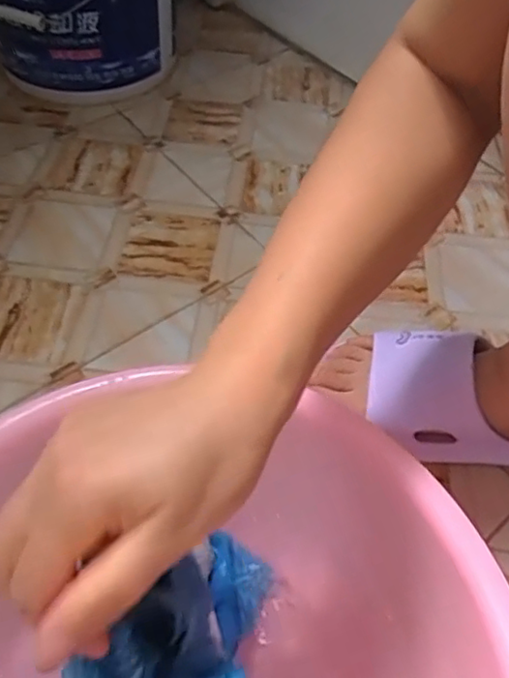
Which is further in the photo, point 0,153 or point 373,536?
point 0,153

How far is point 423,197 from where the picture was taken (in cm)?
30.1

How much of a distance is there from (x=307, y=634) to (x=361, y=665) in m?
0.035

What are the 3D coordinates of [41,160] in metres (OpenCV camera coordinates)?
(-0.236, -0.199, 0.652)

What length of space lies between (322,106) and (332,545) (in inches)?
21.95

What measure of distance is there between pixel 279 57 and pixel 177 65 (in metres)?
0.149

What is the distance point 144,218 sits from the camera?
0.614 m

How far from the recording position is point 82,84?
0.683 metres

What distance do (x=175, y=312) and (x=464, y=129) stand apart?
0.315 m

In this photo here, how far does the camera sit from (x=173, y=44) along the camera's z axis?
74.1cm

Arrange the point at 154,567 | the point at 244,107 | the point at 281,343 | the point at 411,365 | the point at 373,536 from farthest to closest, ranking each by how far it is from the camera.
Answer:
the point at 244,107 → the point at 411,365 → the point at 373,536 → the point at 281,343 → the point at 154,567

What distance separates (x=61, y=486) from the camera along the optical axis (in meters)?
0.223

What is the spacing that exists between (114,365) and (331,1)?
843mm

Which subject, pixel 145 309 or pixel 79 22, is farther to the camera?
pixel 79 22

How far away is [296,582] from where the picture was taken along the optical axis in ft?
1.310

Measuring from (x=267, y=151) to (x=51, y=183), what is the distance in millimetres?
243

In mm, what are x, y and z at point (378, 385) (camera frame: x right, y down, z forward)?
(95, 33, 466)

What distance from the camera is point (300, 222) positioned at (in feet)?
0.938

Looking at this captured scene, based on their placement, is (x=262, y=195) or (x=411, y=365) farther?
(x=262, y=195)

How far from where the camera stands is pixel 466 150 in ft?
1.039

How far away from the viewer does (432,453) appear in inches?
18.28

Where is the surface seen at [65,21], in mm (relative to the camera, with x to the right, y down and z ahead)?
(-203, -340, 610)

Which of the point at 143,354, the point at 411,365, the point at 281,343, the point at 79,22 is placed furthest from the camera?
the point at 79,22
